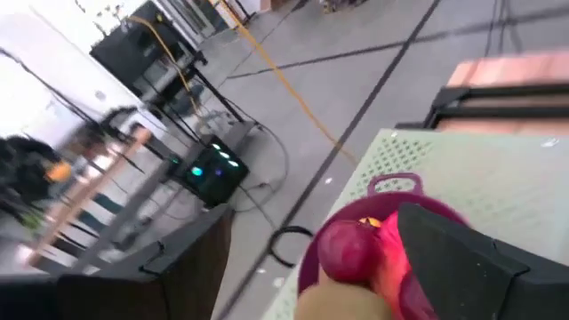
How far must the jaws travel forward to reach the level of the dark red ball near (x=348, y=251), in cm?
7.7
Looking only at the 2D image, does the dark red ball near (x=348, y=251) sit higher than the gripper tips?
no
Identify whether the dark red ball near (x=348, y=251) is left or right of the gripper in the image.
right
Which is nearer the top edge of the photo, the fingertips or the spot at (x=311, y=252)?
the fingertips
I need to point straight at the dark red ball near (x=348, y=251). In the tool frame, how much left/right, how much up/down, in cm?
right by 3.4 / down by 7.5
